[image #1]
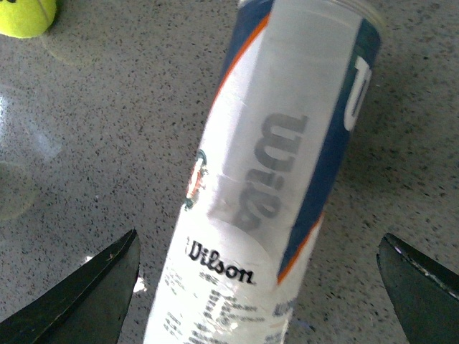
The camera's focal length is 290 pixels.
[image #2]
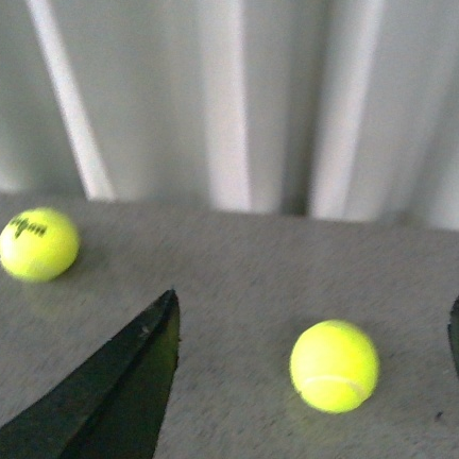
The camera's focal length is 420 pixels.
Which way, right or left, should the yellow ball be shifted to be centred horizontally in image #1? right
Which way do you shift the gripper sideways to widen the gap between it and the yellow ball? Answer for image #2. left
